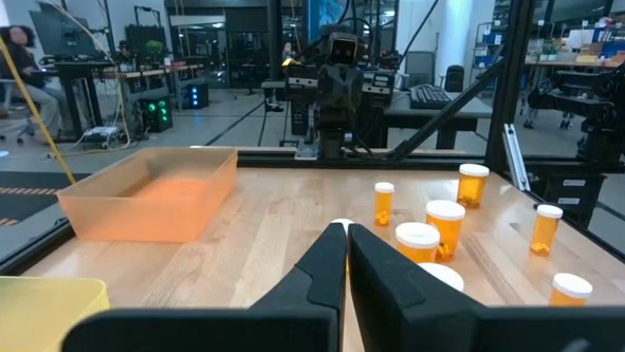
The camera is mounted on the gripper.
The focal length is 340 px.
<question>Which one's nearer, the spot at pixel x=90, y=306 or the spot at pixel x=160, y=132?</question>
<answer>the spot at pixel x=90, y=306</answer>
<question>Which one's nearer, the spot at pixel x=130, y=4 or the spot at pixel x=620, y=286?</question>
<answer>the spot at pixel x=620, y=286</answer>
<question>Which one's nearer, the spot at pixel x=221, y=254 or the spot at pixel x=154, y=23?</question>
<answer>the spot at pixel x=221, y=254</answer>
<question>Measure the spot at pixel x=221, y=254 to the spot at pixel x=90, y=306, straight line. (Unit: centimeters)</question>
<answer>19 cm</answer>
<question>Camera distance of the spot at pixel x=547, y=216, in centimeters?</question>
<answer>41 cm</answer>
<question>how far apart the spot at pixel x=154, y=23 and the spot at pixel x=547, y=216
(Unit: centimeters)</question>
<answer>506 cm</answer>
